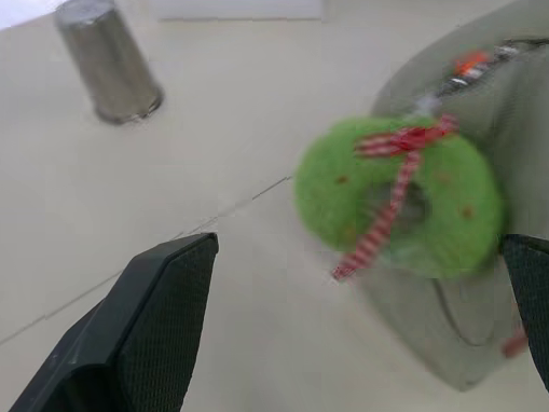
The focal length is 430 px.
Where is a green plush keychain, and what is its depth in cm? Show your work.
Position in the image: (437, 174)
Endpoints: (296, 199), (502, 196)
Size in pixels = √((502 − 296)² + (199 − 196)²) = 206 px
Actual size ≈ 7.0 cm
Depth = focal length × actual size / size in pixels = 430 × 7.0 / 206 = 14.6 cm
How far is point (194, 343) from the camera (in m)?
0.09
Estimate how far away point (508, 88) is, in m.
0.13
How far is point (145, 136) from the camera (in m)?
0.35
